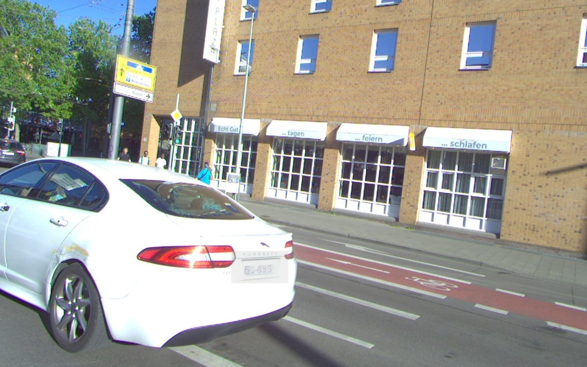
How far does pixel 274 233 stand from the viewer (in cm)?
364

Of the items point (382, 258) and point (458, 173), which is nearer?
point (382, 258)

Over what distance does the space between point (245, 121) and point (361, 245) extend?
458 inches

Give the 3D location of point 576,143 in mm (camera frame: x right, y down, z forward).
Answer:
(9497, -1276, 14022)

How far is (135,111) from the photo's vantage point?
39.5 meters

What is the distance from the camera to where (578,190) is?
13.9 m

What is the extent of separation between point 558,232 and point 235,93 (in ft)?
52.2

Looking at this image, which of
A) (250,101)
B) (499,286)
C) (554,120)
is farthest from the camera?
(250,101)

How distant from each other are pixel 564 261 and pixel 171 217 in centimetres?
1338

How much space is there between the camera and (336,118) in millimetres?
19254

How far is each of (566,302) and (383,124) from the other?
11218mm

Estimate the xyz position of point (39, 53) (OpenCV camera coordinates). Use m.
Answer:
(-33.28, -16.40, 58.61)

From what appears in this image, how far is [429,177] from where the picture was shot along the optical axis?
17.2m

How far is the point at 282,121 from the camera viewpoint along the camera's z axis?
20.9 metres

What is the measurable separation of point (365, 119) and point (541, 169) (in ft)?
23.3

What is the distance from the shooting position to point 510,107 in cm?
1524

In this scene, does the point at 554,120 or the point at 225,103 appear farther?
the point at 225,103

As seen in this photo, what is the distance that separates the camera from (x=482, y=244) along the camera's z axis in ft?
48.6

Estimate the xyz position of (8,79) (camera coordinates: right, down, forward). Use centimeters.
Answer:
(-3490, -1232, 5493)

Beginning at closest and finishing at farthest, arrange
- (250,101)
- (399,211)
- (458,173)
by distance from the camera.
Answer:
(458,173)
(399,211)
(250,101)

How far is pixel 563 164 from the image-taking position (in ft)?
46.6

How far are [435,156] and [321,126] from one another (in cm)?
522

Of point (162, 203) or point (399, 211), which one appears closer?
point (162, 203)
